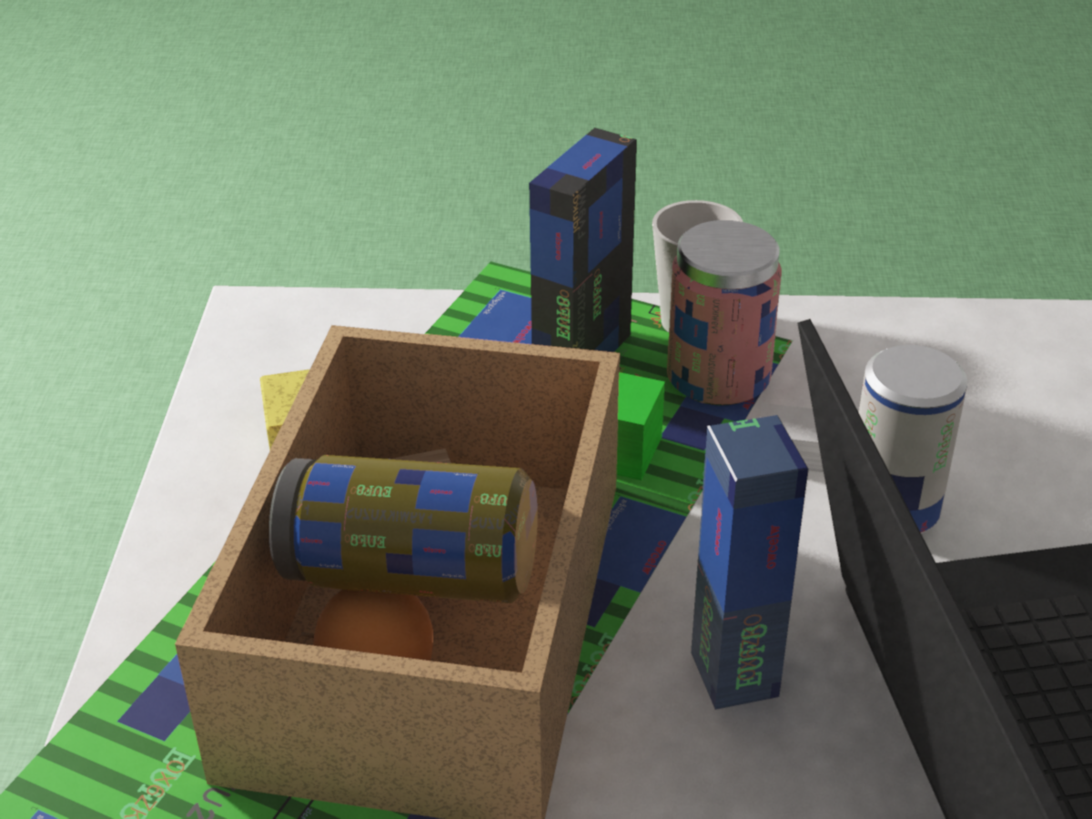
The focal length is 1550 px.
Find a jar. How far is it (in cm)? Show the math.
Position in the image: (405, 527)
Opposite edges: (269, 519), (536, 537)
Span in the image = √((536 − 269)² + (537 − 519)²) = 268 px
Actual span ≈ 15.5 cm
Depth = focal length × actual span ÷ span in the image = 1550 × 15.5 ÷ 268 = 89.6 cm
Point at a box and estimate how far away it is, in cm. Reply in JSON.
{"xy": [746, 559], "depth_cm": 87.5}
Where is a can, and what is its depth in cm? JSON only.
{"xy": [915, 422], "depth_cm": 100.3}
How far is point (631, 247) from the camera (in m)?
1.202
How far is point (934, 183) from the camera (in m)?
2.692
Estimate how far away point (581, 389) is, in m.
1.049
